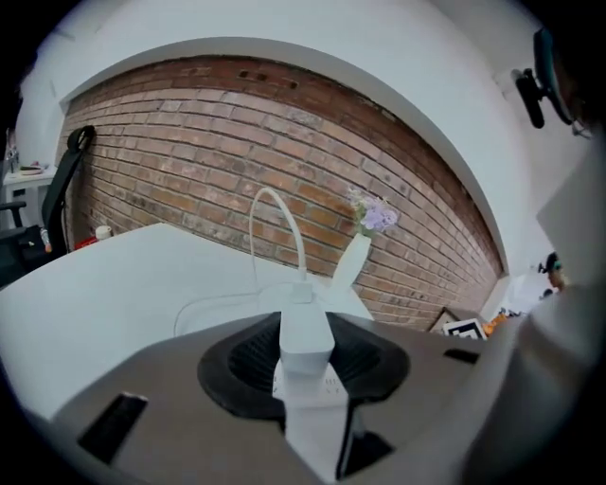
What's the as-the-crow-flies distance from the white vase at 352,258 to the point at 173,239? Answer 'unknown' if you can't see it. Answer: Going straight from the white vase at 352,258 to the point at 173,239 covers 58.3 cm.
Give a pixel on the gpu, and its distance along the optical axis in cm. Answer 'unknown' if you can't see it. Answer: unknown
